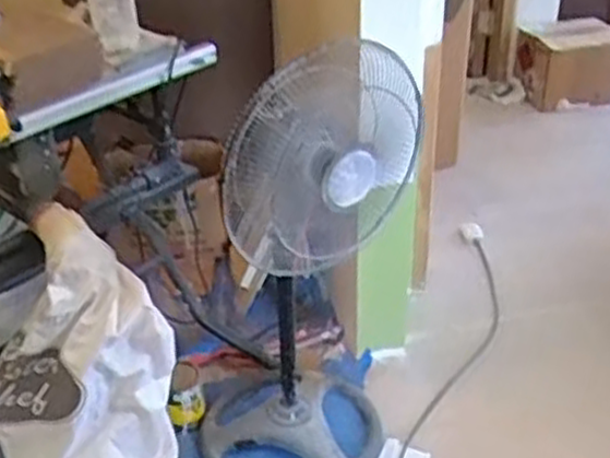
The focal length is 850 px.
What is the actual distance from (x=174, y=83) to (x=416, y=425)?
3.448 feet

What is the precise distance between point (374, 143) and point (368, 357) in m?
0.811

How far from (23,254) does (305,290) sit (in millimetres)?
860

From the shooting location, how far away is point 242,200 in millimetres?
1550

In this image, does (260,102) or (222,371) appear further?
(222,371)

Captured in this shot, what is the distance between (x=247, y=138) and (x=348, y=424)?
0.847 m

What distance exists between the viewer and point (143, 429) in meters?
1.690

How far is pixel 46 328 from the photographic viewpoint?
1560 millimetres

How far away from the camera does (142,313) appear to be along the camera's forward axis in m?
1.595

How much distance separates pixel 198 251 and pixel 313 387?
66.0 cm

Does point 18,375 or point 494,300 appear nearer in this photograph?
point 18,375

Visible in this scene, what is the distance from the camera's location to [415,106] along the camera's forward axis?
5.129 feet

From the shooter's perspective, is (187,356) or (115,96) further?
(187,356)

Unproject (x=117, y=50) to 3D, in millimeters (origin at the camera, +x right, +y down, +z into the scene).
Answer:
(-365, -345, 1670)

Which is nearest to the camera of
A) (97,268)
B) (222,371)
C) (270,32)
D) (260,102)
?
(260,102)

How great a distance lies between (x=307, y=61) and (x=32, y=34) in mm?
505

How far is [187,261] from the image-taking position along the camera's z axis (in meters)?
2.625

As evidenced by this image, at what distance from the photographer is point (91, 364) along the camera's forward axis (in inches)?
62.81

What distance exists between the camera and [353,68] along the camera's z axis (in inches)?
59.95

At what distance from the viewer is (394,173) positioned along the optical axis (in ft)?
5.517

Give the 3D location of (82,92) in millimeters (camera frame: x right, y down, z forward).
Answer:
(-404, -247, 1553)

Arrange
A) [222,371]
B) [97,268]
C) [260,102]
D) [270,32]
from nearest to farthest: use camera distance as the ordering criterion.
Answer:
1. [260,102]
2. [97,268]
3. [222,371]
4. [270,32]

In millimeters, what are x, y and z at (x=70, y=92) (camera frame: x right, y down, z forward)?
(-424, -246, 1549)
